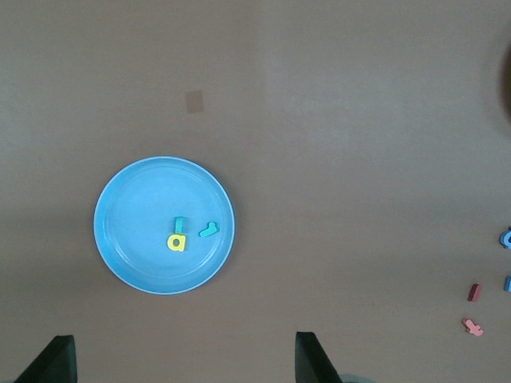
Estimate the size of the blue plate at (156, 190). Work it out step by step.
Real span ~ 19.6 cm
Opposite edges: (94, 225), (233, 225)
Apparent span = 233 - 94 = 139 px
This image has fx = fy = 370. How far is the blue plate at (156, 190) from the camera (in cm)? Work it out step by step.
Distance from the camera = focal length * real span / apparent span = 370 * 19.6 / 139 = 52.2 cm
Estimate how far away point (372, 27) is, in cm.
52.0
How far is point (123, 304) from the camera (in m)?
0.562
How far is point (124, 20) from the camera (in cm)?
51.0
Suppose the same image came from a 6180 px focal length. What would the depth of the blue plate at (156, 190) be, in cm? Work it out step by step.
Distance from the camera = focal length * real span / apparent span = 6180 * 19.6 / 139 = 871.4 cm
